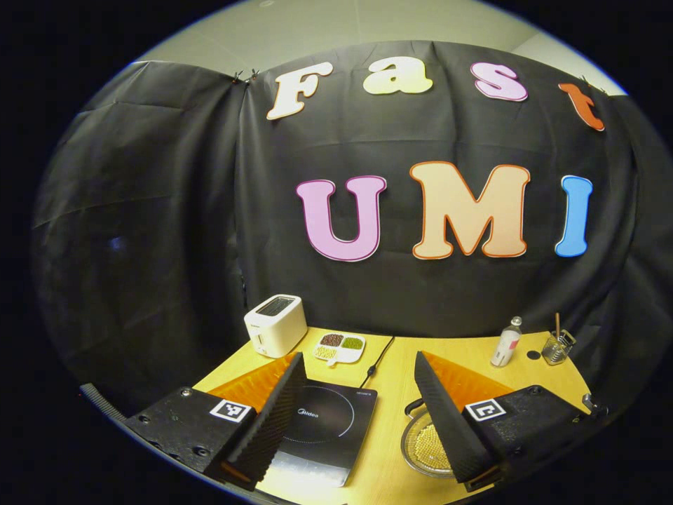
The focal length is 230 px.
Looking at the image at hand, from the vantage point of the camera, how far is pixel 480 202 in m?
0.492

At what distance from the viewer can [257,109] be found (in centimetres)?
70.8

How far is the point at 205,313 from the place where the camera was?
0.720 meters

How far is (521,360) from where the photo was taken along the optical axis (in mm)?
421

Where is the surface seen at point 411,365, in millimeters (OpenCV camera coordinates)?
(209, 371, 547)

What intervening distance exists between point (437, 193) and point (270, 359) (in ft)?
2.475

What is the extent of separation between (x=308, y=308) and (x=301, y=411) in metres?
0.453

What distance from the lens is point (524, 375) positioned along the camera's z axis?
359mm

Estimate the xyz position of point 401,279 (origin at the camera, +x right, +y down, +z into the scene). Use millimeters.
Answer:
(191, 91, 637)

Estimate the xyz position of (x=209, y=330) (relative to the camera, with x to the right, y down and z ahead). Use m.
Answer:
(-0.504, 0.336, 0.723)

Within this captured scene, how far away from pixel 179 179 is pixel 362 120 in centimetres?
65.0

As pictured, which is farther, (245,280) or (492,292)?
(245,280)

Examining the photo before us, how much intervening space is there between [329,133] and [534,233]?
70.7 cm

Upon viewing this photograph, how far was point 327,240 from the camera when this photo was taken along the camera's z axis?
2.276ft

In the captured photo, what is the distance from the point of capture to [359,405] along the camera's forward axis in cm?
38.5

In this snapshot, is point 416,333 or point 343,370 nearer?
point 343,370

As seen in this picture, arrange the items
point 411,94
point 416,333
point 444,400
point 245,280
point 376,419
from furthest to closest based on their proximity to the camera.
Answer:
point 245,280 > point 416,333 > point 411,94 > point 376,419 > point 444,400

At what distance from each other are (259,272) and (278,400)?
2.627 ft

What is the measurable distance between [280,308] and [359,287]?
0.265 metres

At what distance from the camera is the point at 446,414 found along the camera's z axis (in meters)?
0.066

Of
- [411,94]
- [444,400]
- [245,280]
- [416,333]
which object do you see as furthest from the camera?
[245,280]

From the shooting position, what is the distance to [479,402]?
0.200ft

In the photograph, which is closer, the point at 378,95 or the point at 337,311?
the point at 378,95
